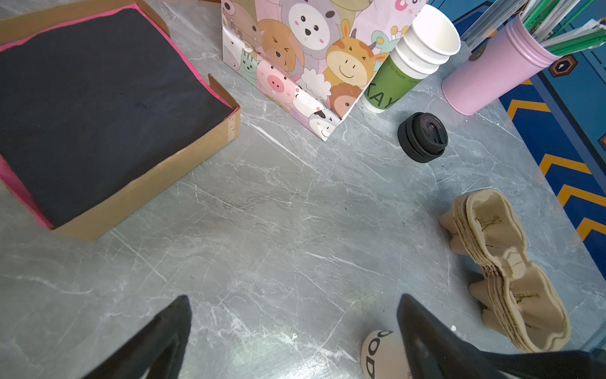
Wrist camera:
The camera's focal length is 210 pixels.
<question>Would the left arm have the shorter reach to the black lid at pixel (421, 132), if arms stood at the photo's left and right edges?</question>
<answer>no</answer>
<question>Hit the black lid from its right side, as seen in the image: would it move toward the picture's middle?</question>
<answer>yes</answer>
